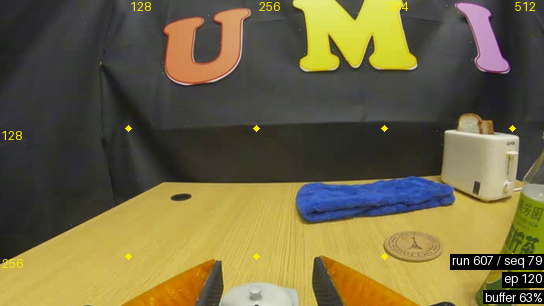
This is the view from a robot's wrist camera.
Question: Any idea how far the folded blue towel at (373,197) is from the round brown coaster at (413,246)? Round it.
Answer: Roughly 0.15 meters in a straight line.

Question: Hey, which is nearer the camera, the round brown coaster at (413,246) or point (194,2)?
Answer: the round brown coaster at (413,246)

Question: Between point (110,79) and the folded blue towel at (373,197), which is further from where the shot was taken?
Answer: Point (110,79), I'd say.

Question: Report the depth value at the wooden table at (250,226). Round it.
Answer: I'd say 0.40 meters.

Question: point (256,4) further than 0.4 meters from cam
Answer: yep

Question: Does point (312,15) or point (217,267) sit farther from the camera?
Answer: Point (312,15), by depth.

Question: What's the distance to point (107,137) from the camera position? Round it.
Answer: 0.71 meters or so.

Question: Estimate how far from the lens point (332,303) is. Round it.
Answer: Around 0.09 meters.

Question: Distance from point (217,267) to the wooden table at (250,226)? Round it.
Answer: approx 0.28 meters

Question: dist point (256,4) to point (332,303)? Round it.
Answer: The distance is about 0.82 meters.

